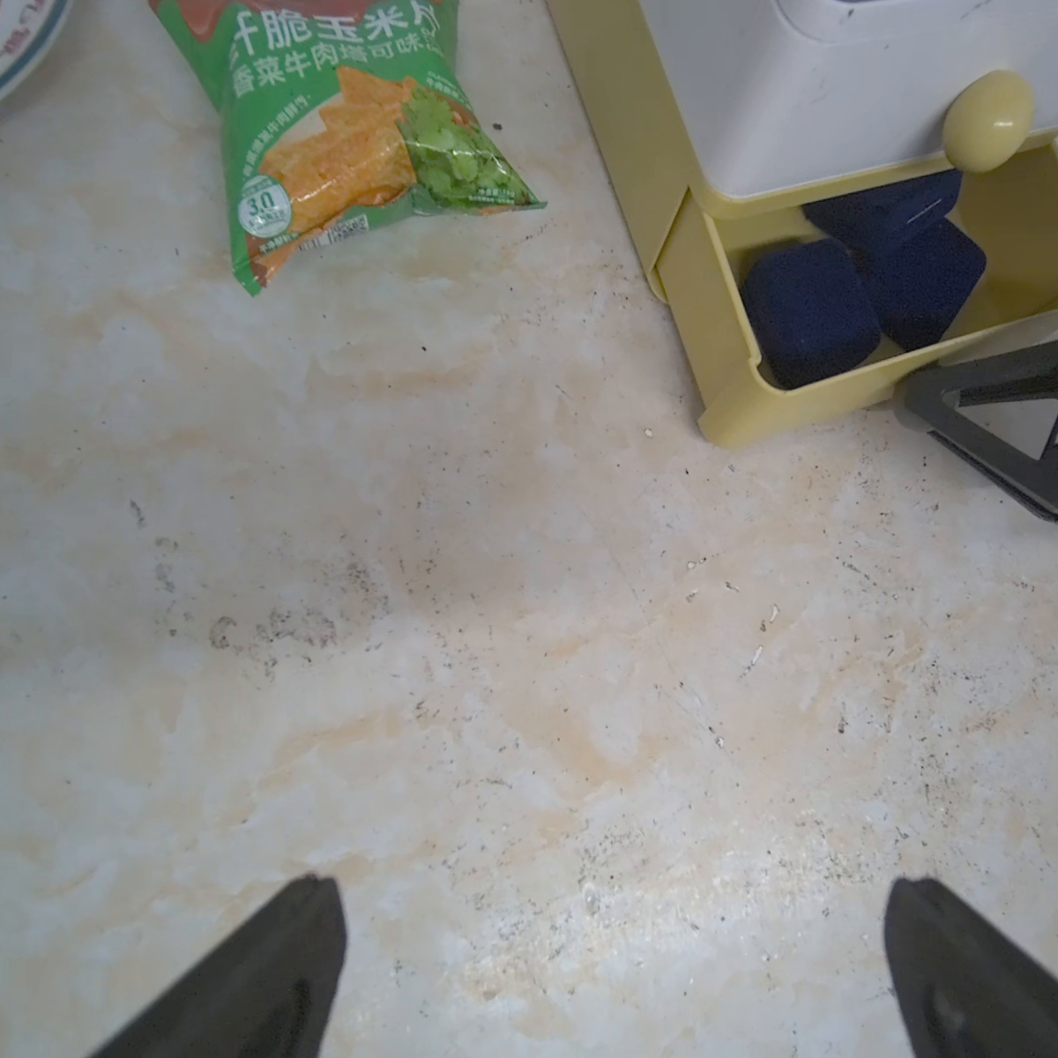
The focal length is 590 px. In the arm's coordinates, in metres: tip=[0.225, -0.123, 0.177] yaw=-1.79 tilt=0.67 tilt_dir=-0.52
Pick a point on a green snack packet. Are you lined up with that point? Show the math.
Green snack packet: pixel (355, 141)
Going straight down, the gripper lands at: (505, 752)
Error right in the picture ~ -0.066 m
Error up in the picture ~ 0.218 m
Picture right, in the arm's axes = (cos(yaw), sin(yaw)) = (cos(-1.79), sin(-1.79)) = (-0.217, -0.976)
Picture up, in the arm's axes = (-sin(yaw), cos(yaw)) = (0.976, -0.217)
Move = error right * picture right + error up * picture up = -0.066 * (-0.217, -0.976) + 0.218 * (0.976, -0.217) = (0.227, 0.017) m
Goal = tip + move = (0.225, -0.123) + (0.227, 0.017) = (0.452, -0.106) m
Length of the move = sqrt(0.227**2 + 0.017**2) = 0.228 m
Lined up (within 0.02 m)? 0.228 >= 0.02, so no
